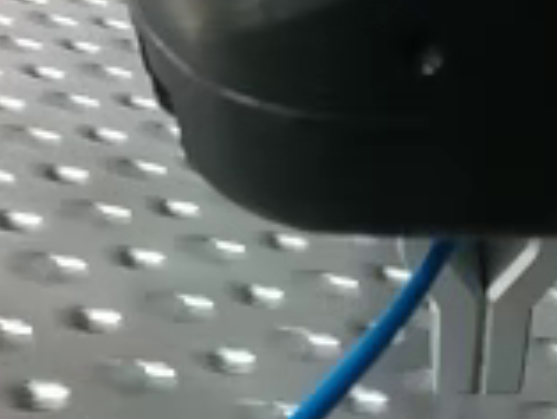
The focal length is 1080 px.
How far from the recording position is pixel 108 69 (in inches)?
9.68

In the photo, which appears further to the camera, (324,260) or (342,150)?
(324,260)

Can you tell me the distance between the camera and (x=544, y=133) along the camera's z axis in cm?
8.1

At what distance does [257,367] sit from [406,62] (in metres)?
0.09

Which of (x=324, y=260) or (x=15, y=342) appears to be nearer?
(x=15, y=342)

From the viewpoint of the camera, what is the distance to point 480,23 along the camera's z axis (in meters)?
0.08

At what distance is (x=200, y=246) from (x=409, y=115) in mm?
107

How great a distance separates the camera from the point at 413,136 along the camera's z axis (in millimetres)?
83

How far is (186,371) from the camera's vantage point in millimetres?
152

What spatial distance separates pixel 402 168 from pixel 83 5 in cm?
21.1

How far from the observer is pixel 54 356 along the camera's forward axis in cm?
14.9

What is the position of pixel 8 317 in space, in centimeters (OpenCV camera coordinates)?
(-3.7, 1.5, 15.4)

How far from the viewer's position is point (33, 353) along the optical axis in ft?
0.49

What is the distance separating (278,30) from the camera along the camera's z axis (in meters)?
0.08

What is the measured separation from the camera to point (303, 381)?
0.509 ft

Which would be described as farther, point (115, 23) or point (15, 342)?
point (115, 23)

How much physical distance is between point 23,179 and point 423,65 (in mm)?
125

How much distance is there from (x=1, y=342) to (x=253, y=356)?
0.04 metres

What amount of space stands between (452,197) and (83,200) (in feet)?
0.37

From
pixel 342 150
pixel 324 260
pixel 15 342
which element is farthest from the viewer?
pixel 324 260

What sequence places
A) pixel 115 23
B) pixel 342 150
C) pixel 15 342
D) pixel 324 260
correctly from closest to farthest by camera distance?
pixel 342 150 → pixel 15 342 → pixel 324 260 → pixel 115 23

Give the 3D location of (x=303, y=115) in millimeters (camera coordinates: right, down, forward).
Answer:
(2, -7, 83)

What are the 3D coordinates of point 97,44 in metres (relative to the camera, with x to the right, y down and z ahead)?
(-0.041, -0.037, 0.256)
